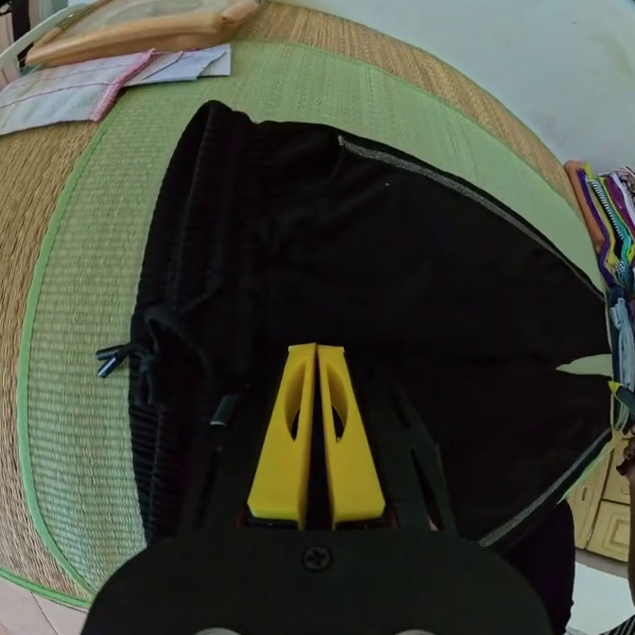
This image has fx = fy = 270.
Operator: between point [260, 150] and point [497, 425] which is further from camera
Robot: point [497, 425]
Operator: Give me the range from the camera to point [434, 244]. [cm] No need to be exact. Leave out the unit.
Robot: 30
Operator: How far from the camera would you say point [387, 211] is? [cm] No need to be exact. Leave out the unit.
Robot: 29
